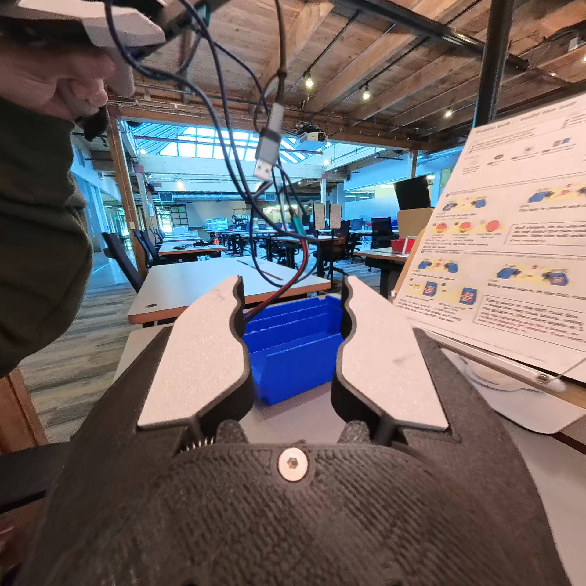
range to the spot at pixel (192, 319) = 4 in.
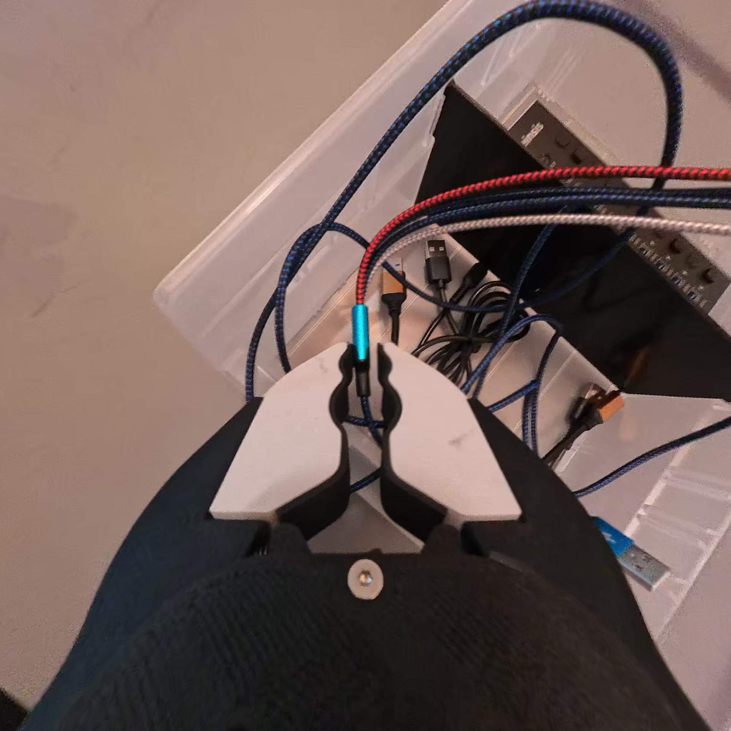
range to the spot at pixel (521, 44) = 6 in.
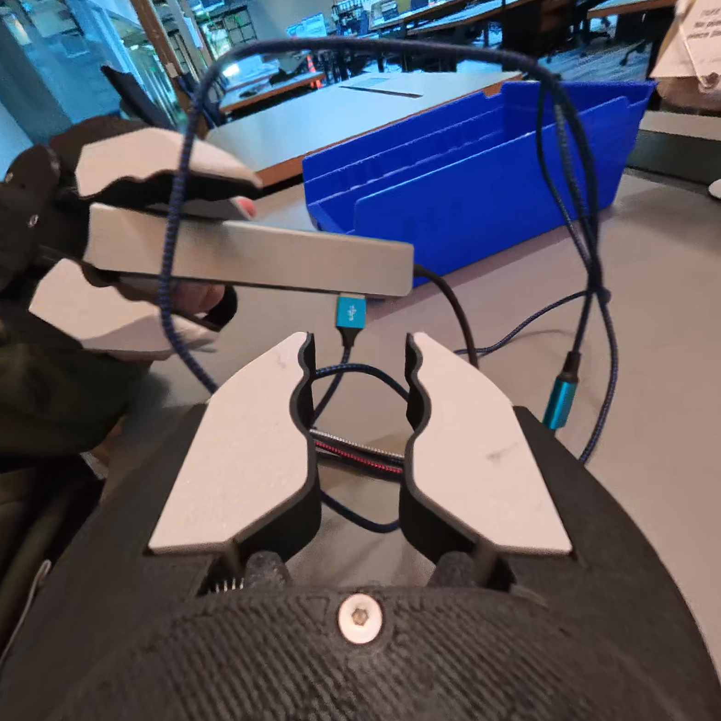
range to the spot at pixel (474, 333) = 12 in.
